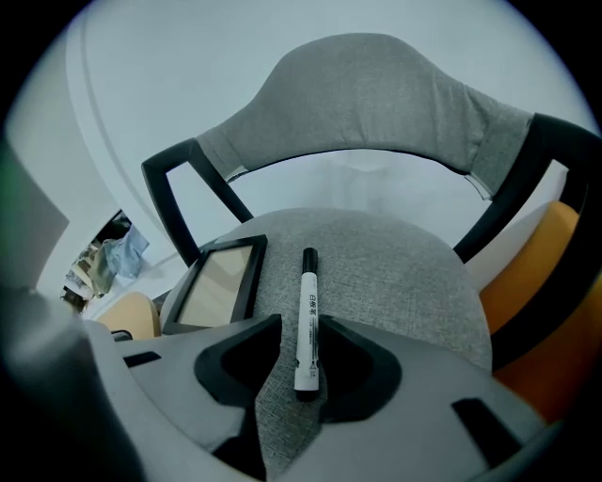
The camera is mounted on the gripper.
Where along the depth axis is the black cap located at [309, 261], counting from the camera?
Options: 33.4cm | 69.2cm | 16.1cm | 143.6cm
16.1cm
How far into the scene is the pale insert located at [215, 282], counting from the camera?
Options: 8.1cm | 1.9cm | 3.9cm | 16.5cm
16.5cm
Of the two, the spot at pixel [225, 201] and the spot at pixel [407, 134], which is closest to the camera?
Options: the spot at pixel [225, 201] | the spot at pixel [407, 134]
the spot at pixel [407, 134]
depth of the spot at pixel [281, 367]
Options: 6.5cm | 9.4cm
9.4cm
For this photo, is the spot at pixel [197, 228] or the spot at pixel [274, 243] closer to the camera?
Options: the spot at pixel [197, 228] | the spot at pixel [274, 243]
the spot at pixel [274, 243]
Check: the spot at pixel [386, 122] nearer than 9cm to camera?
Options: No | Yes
No
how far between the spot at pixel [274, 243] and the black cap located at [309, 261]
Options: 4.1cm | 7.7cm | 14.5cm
7.7cm
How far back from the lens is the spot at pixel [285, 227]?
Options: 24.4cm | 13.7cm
24.4cm
